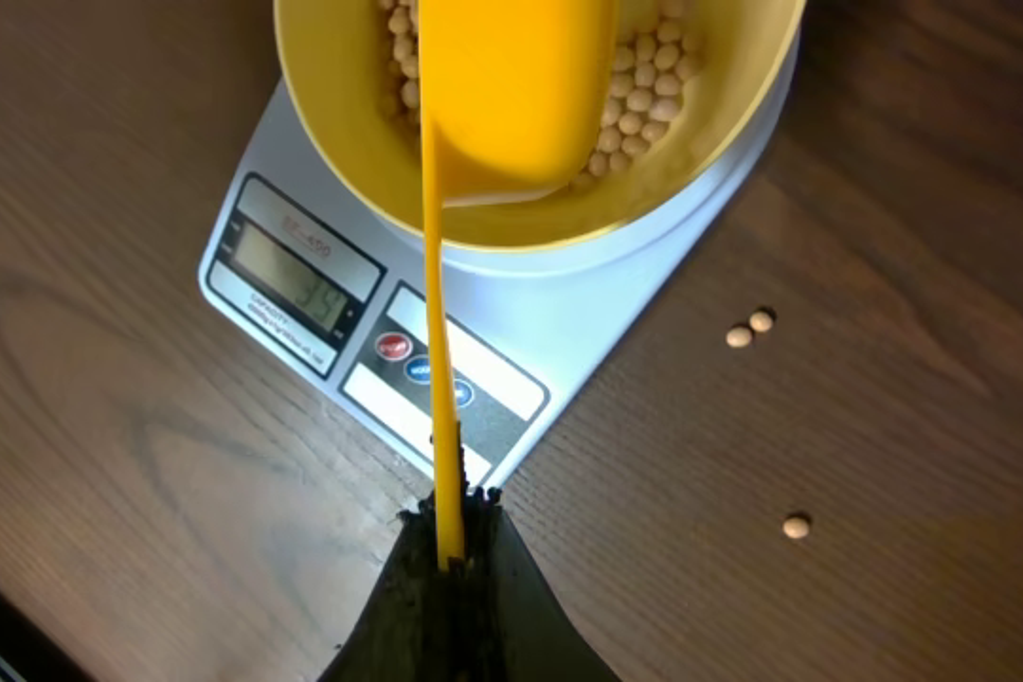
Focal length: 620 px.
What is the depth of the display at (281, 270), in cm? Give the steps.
Physical size ≈ 5.0 cm
Edges: (240, 239), (338, 314)
Apparent size = √((338 - 240)² + (314 - 239)²) = 123 px
Distance from the camera = focal length × physical size / apparent size = 620 × 5.0 / 123 = 25.2 cm
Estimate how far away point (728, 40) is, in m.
0.146
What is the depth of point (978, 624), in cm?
20.3
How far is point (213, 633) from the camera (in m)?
0.312
